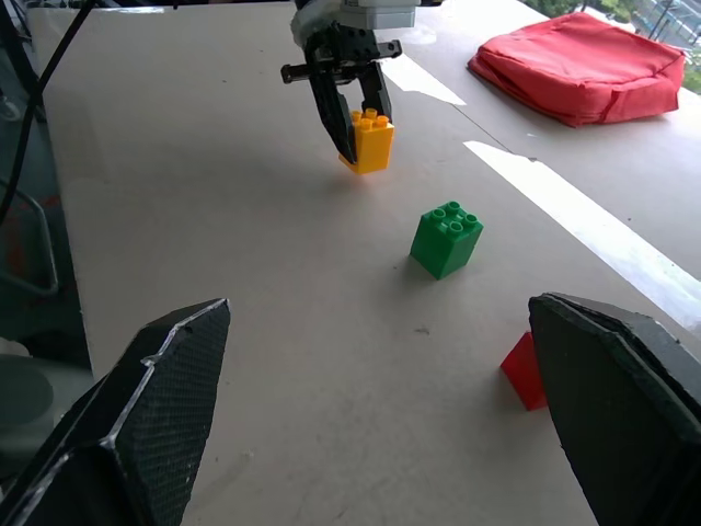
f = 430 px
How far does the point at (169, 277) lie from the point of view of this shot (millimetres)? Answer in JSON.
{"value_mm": 271}

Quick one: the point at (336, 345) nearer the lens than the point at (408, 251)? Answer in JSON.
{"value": true}

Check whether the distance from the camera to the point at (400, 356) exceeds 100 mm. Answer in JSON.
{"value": true}

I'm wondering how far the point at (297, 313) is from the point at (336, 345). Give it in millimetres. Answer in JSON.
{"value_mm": 32}

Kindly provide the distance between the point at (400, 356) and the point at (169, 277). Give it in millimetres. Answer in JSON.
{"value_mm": 151}

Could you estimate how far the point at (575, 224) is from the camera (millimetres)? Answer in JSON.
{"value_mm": 356}

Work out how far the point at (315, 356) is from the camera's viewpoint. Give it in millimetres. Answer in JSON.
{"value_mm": 244}

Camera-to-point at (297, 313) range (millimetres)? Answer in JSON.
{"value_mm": 263}

